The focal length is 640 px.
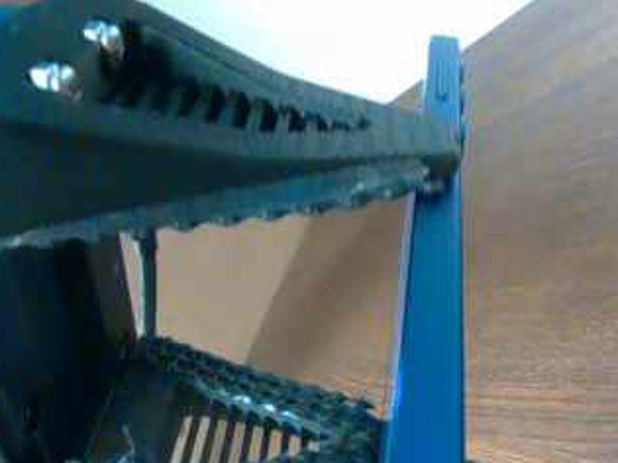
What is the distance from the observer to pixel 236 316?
0.871 meters

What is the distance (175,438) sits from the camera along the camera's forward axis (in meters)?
0.158

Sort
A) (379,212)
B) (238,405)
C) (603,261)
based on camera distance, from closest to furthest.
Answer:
(238,405)
(603,261)
(379,212)

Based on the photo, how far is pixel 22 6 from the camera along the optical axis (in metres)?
0.104

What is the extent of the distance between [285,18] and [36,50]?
29.91 inches

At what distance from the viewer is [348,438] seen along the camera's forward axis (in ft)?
0.487

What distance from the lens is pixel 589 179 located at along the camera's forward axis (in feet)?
1.322

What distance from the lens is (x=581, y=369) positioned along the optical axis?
12.78 inches

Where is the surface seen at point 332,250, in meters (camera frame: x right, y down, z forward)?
(0.028, 0.023, 0.784)

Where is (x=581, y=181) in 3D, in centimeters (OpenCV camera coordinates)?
(17.4, -3.2, 41.0)

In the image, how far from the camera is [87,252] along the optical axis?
5.63 inches

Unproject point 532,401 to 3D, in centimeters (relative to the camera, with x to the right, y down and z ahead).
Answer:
(12.1, 9.2, 34.4)

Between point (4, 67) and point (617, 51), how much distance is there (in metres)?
0.459

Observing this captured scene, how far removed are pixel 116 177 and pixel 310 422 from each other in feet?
0.300

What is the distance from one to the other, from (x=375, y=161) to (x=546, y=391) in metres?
0.285

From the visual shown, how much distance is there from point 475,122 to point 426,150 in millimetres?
528

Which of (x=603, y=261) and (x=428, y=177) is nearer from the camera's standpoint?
(x=428, y=177)

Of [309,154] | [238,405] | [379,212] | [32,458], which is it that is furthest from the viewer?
[379,212]

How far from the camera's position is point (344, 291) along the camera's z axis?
678 mm

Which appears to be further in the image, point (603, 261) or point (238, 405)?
point (603, 261)

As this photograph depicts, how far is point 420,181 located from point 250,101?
0.034 m

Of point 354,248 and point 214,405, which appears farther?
point 354,248

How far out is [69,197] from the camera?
0.280 ft
